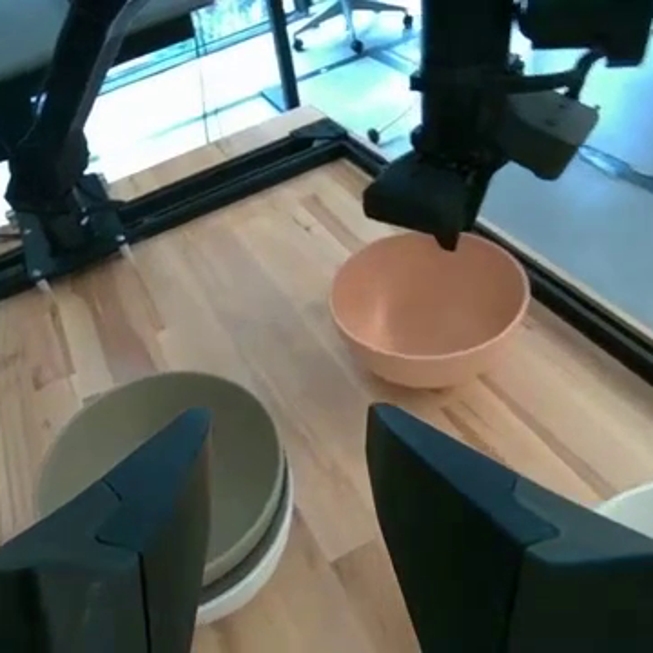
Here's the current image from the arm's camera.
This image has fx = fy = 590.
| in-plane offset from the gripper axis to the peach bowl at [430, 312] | right by 6 inches, then down by 5 inches |
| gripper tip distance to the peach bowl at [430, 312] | 17 inches |
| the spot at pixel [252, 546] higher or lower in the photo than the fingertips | lower |
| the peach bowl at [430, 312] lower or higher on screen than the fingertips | higher |
